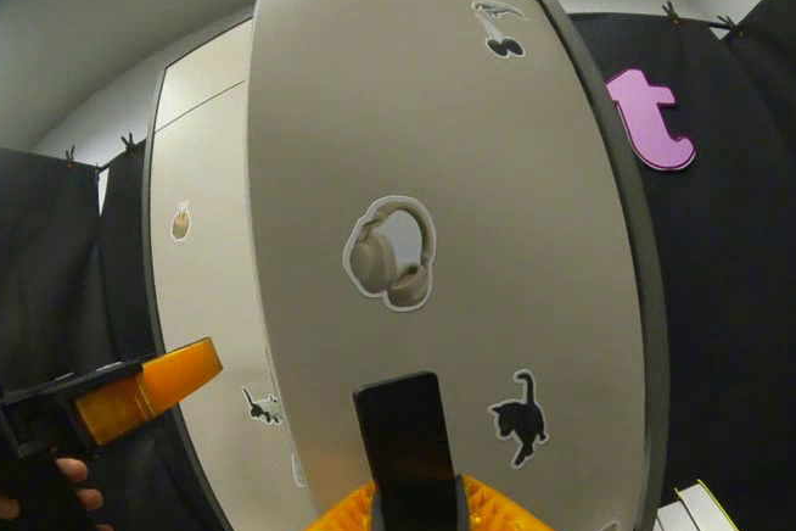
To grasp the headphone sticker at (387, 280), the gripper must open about 1.6 in.
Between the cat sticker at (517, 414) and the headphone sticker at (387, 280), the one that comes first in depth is the headphone sticker.
